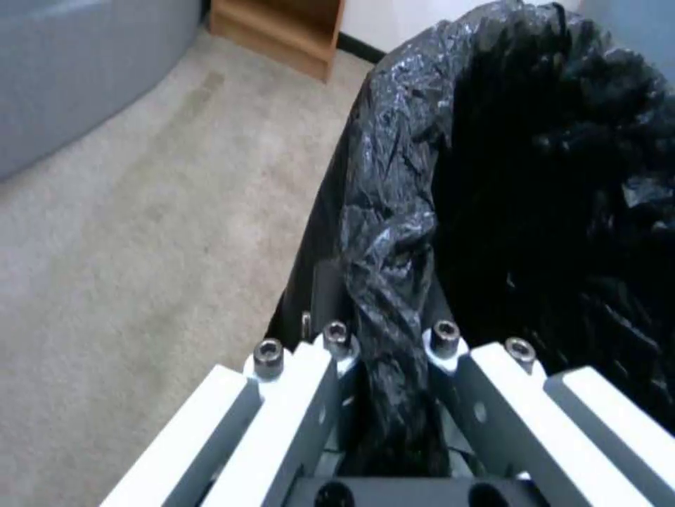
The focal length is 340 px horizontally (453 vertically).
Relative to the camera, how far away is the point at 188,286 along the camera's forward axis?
1.737 feet

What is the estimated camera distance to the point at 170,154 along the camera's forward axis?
0.694 metres

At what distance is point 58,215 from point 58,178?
7.1 cm

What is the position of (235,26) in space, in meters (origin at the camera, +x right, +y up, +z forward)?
(-0.327, 0.535, 1.080)

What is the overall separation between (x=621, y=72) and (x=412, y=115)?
12.1cm

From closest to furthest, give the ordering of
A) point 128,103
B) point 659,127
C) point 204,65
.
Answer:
point 659,127 → point 128,103 → point 204,65

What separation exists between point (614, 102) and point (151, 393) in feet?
1.595

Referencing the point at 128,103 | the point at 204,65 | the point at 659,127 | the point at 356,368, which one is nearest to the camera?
the point at 356,368

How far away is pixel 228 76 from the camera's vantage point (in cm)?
95.8

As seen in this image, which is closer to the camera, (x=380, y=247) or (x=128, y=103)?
(x=380, y=247)

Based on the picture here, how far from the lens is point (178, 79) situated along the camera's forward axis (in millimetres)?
864

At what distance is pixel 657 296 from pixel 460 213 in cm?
12.0

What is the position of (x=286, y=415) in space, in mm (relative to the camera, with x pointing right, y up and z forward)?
(-11, -26, 73)

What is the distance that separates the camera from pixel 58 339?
42.5 centimetres

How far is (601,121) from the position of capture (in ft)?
0.599

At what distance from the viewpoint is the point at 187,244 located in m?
0.574

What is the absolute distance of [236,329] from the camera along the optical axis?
20.14 inches

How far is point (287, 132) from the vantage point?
0.884m

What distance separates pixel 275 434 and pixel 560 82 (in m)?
0.186

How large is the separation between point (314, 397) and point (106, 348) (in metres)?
0.467

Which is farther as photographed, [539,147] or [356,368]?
[539,147]

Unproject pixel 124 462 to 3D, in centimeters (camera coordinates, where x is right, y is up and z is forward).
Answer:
(-23.5, -17.3, 37.3)

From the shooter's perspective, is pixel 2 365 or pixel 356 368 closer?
pixel 356 368
